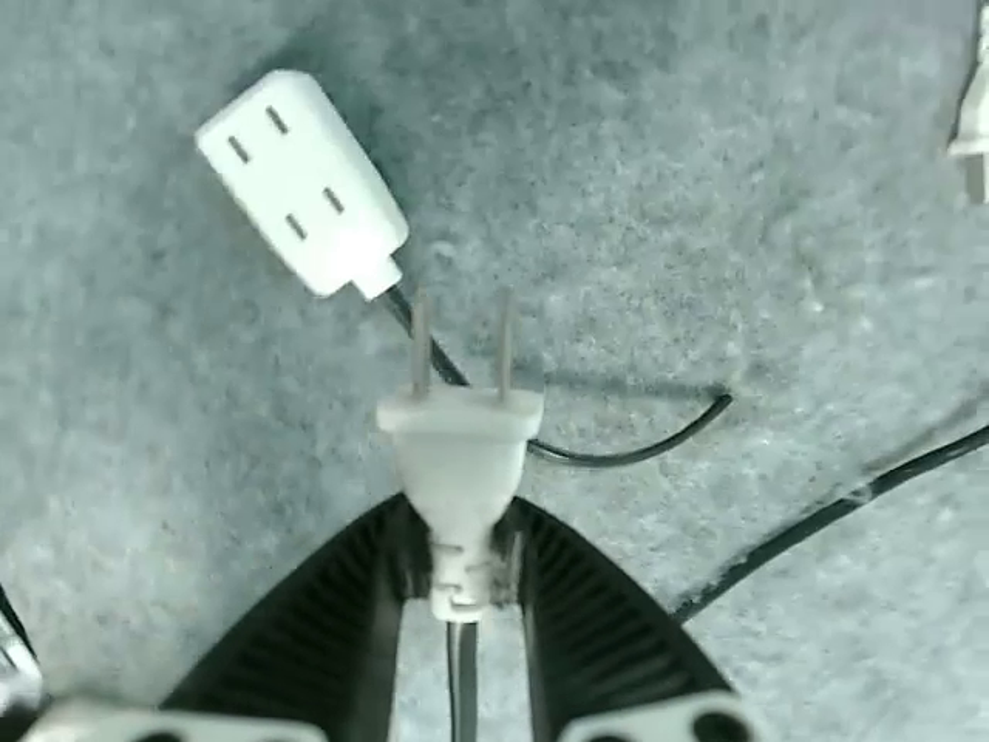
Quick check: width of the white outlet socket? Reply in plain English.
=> To grasp the white outlet socket, the gripper must open about 3.2 centimetres.
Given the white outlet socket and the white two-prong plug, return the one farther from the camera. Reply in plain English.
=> Of the white outlet socket and the white two-prong plug, the one farther from the camera is the white outlet socket.
